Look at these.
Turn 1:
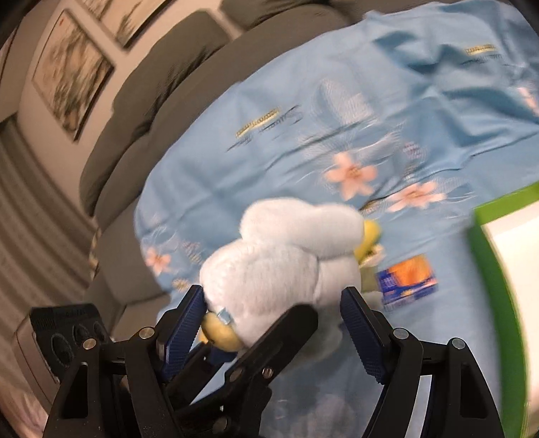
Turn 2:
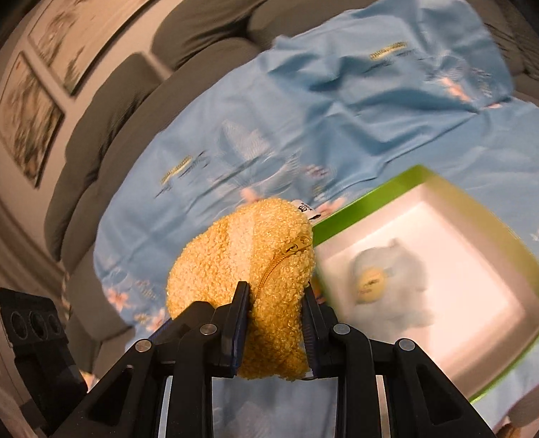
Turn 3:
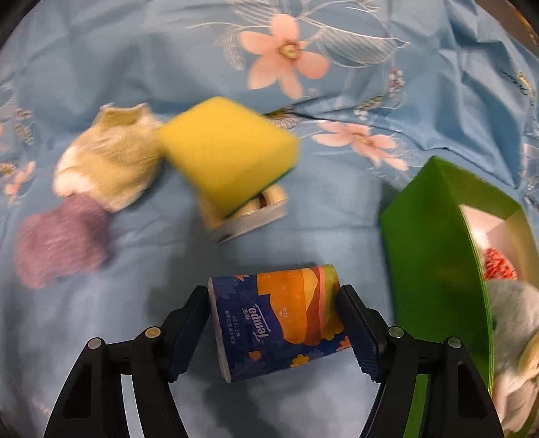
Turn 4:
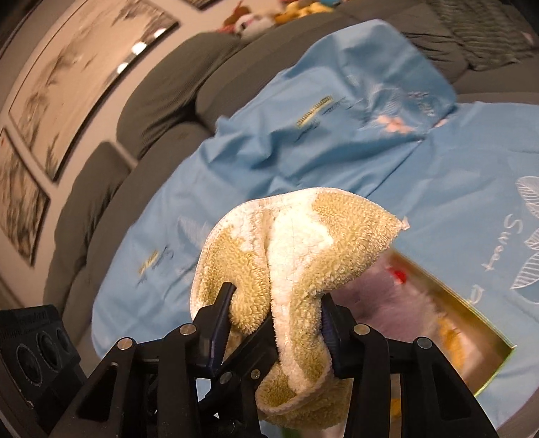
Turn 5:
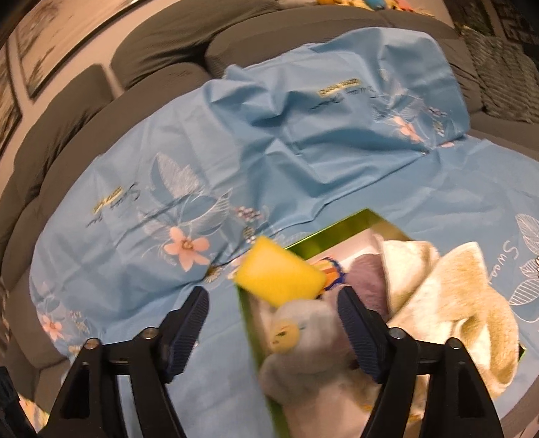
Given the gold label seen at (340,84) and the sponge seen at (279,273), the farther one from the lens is the gold label.
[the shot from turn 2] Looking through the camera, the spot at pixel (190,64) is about 49 centimeters away.
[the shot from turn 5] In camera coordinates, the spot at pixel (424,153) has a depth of 42 centimeters.
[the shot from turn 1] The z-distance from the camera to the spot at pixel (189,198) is 51 centimeters.
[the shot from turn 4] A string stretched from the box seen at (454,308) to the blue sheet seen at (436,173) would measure 27 centimeters.
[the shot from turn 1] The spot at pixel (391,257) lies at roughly 28 centimeters from the camera.
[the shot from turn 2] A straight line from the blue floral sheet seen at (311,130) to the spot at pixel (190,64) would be 43 centimeters long.
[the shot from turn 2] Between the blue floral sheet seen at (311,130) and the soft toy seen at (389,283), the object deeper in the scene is the blue floral sheet.
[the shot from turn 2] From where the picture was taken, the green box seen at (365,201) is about 27 centimeters away.
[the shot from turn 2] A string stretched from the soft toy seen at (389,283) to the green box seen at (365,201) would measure 14 centimeters.
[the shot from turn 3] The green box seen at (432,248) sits 9 centimeters from the camera.
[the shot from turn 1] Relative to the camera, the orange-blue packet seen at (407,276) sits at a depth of 22 centimeters.
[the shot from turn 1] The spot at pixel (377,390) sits 16 centimeters from the camera.
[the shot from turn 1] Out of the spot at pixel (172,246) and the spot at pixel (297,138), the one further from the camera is the spot at pixel (172,246).
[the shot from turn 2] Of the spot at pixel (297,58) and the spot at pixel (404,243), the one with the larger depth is the spot at pixel (297,58).
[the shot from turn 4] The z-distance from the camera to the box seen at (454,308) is 14 centimeters.
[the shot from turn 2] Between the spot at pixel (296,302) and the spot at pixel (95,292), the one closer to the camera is the spot at pixel (296,302).
